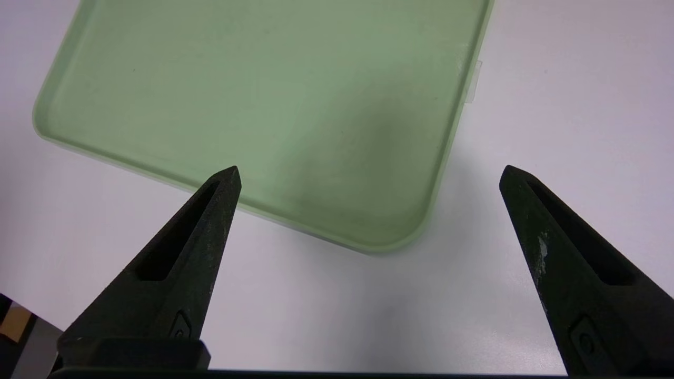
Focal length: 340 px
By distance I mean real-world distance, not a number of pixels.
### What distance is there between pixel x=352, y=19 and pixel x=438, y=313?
~21.5 centimetres

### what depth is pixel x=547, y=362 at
~17.9 centimetres

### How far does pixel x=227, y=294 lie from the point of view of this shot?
~24.1 centimetres

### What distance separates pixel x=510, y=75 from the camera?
~21.5 centimetres

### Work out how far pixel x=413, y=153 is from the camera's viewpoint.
~22.1 centimetres

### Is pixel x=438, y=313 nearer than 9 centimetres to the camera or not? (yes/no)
no

